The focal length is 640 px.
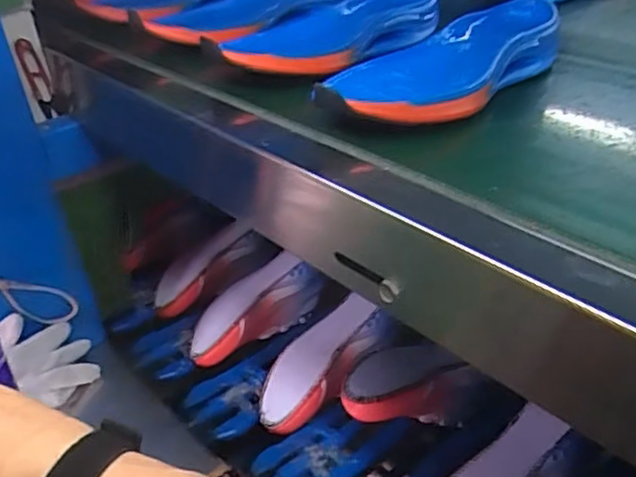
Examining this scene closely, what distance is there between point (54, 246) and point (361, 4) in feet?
1.591

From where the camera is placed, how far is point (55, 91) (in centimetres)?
74.2

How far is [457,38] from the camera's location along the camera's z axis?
0.578 metres

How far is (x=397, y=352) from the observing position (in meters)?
0.740

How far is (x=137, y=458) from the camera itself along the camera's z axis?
0.979 ft

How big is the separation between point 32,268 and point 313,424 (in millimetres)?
409

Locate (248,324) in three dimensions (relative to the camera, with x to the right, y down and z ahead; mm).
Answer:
(-95, 117, 876)

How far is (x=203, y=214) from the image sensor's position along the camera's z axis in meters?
1.044

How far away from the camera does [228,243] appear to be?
38.41 inches

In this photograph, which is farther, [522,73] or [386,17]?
[386,17]

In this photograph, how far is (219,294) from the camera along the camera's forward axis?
93.3 cm

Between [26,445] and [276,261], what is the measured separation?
2.088 ft

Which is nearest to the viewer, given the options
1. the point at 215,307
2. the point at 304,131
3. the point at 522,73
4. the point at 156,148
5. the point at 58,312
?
the point at 304,131

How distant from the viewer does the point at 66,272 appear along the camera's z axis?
85.9cm

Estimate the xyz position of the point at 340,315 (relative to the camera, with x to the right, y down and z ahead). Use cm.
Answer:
(2.8, 9.8, 81.2)

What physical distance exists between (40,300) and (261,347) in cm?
28.9

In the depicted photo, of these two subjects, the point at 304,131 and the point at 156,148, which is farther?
the point at 156,148

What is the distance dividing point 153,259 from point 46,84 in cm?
39.7

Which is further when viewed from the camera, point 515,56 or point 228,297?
point 228,297

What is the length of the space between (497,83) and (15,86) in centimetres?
50.2

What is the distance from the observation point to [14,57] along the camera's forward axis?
707mm

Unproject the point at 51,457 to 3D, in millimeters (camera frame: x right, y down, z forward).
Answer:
(-120, 99, 289)

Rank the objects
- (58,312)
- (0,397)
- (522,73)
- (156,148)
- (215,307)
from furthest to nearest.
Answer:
(215,307) → (58,312) → (156,148) → (522,73) → (0,397)
